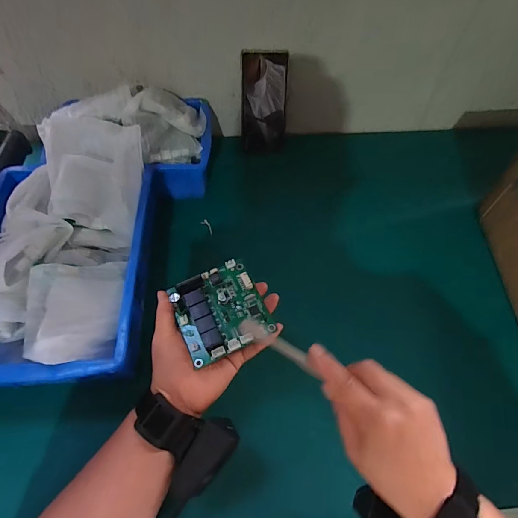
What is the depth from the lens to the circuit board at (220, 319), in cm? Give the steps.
Edges: (182, 336), (262, 296)
Actual size across the line of sight ~ 9.2 cm
Size in the image = sqrt((262 - 182)**2 + (336 - 296)**2) = 89 px
Focal length ~ 330 px
Depth = focal length * actual size / size in the image = 330 * 9.2 / 89 = 34.1 cm
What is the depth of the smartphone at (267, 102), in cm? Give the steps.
Edges: (265, 52), (265, 151)
Actual size across the line of sight ~ 16.7 cm
Size in the image = 151 - 52 = 99 px
Depth = focal length * actual size / size in the image = 330 * 16.7 / 99 = 55.7 cm
